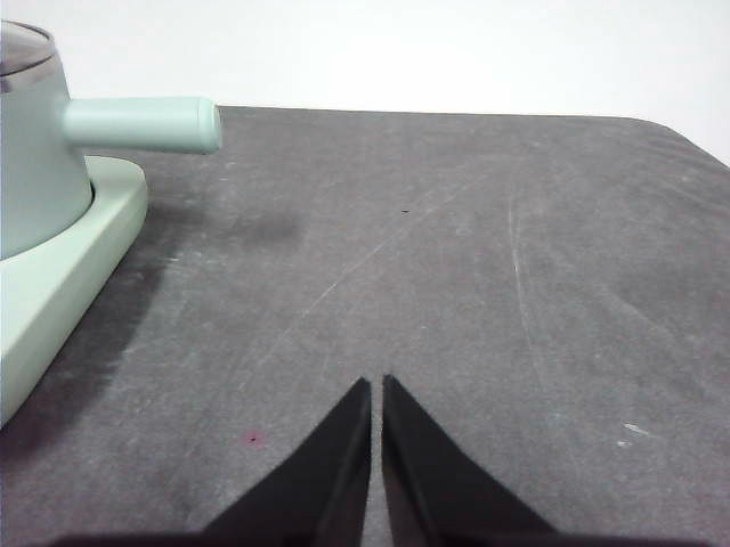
If the lid were turned to face away from the pot handle, which way would it face in the image, right or left?
=> Left.
If a person looks straight into the lens, is the pot handle on their right side relative to the lid?
=> No.
